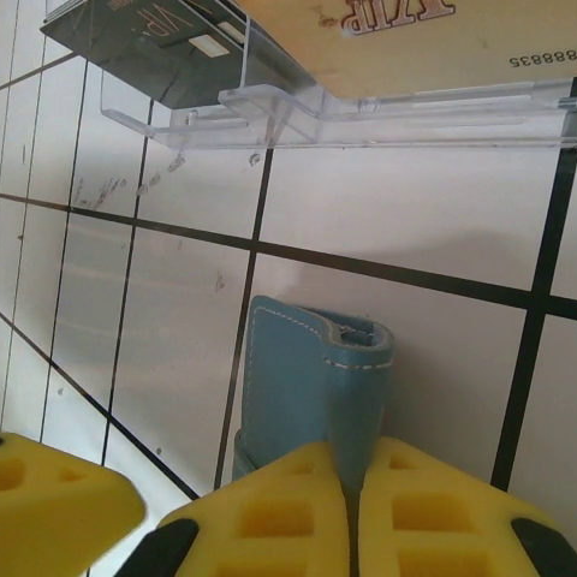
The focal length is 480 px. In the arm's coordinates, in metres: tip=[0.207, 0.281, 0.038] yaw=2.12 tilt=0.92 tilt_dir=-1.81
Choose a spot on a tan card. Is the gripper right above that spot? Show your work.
Tan card: at (364, 48)
Going straight down, the gripper lands at: (432, 447)
Gap right in the picture: about 0.002 m
Gap up in the picture: about 0.091 m
Picture right, in the arm's axes = (cos(yaw), sin(yaw)) = (cos(2.12), sin(2.12)) = (-0.522, 0.853)
Picture up, in the arm's axes = (-sin(yaw), cos(yaw)) = (-0.853, -0.522)
Move = gap right * picture right + gap up * picture up = 0.002 * (-0.522, 0.853) + 0.091 * (-0.853, -0.522) = (-0.079, -0.046) m
Target = tip + move = (0.207, 0.281) + (-0.079, -0.046) = (0.128, 0.235) m
Length of the move = sqrt((-0.079)^2 + (-0.046)^2) = 0.091 m
Lined up (within 0.02 m)? 0.091 >= 0.02, so no
